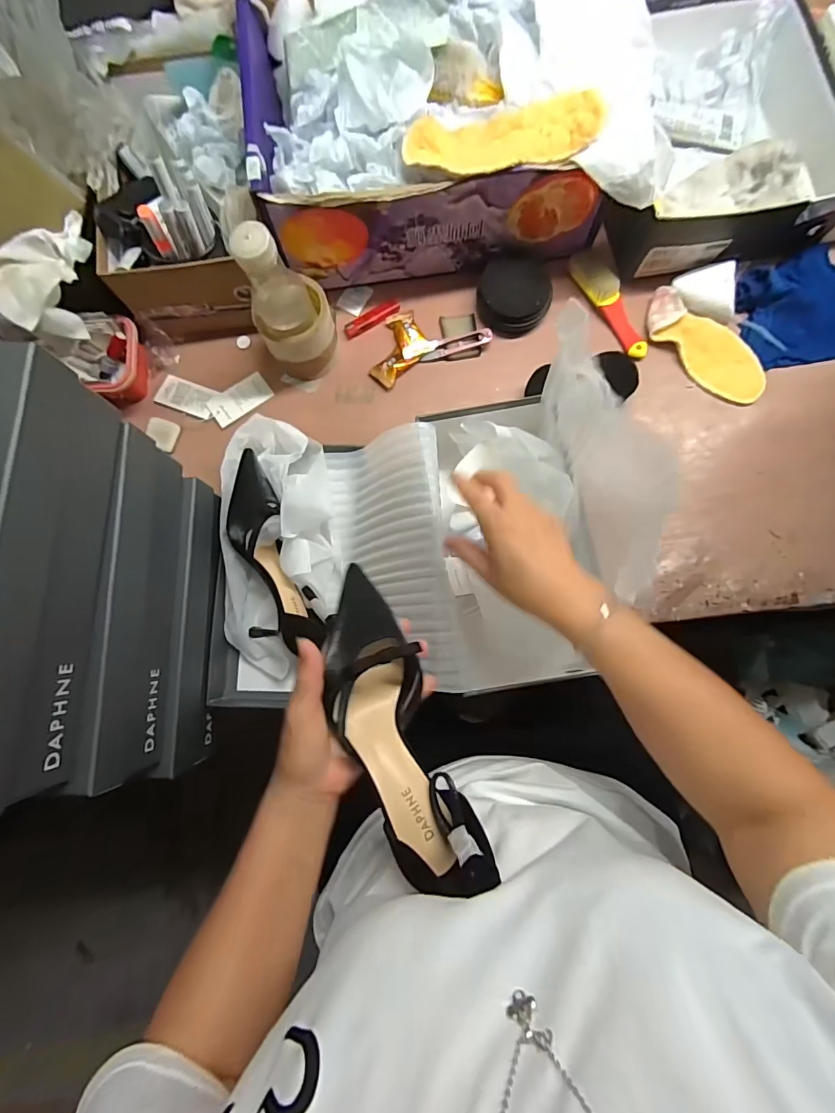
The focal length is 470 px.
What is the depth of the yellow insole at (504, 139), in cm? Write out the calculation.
Edges: (401, 155), (605, 121)
Physical span across the view ~ 21.0 cm
Apparent span = sqrt((605 - 401)**2 + (155 - 121)**2) = 207 px
Depth = focal length * physical span / apparent span = 470 * 21.0 / 207 = 47.7 cm
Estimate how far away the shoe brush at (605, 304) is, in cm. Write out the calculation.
Edges: (575, 256), (646, 355)
Physical span across the view ~ 15.5 cm
Apparent span = sqrt((646 - 575)**2 + (355 - 256)**2) = 122 px
Depth = focal length * physical span / apparent span = 470 * 15.5 / 122 = 59.7 cm
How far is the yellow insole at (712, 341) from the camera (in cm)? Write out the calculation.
Edges: (647, 311), (763, 392)
Physical span across the view ~ 17.8 cm
Apparent span = sqrt((763 - 647)**2 + (392 - 311)**2) = 141 px
Depth = focal length * physical span / apparent span = 470 * 17.8 / 141 = 59.3 cm
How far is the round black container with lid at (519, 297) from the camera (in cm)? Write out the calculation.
Edges: (514, 257), (514, 338)
Physical span across the view ~ 10.1 cm
Apparent span = 338 - 257 = 81 px
Depth = focal length * physical span / apparent span = 470 * 10.1 / 81 = 58.6 cm
